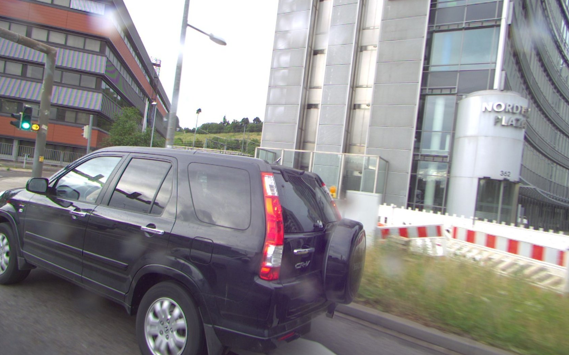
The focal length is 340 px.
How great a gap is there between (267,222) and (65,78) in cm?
4689

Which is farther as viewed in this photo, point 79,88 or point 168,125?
point 79,88

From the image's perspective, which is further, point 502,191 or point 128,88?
point 128,88

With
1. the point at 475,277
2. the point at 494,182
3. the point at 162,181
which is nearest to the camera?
the point at 162,181

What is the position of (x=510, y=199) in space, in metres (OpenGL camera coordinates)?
(11.53, -1.08, -17.21)

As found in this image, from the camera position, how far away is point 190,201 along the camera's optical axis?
260 centimetres

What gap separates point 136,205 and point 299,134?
1842 cm

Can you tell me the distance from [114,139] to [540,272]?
38.7 m

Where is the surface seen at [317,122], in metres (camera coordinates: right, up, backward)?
(2.11, 3.44, -21.77)

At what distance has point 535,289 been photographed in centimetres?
499

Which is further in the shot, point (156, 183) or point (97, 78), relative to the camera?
point (97, 78)

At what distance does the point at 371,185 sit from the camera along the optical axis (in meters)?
18.5

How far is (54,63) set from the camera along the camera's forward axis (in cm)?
1308

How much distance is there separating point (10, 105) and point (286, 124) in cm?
3305

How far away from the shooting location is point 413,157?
18810 mm

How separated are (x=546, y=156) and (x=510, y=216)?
74.4ft

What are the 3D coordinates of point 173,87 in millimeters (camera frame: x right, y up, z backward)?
(-2765, 2167, -8381)

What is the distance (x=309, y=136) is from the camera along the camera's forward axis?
21894 mm

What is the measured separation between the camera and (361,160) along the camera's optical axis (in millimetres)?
20286

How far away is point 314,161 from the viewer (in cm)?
2013

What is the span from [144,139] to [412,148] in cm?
2975

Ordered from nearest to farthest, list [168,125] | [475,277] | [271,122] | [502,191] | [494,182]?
[475,277] → [168,125] → [502,191] → [494,182] → [271,122]

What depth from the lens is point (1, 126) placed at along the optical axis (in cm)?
3499
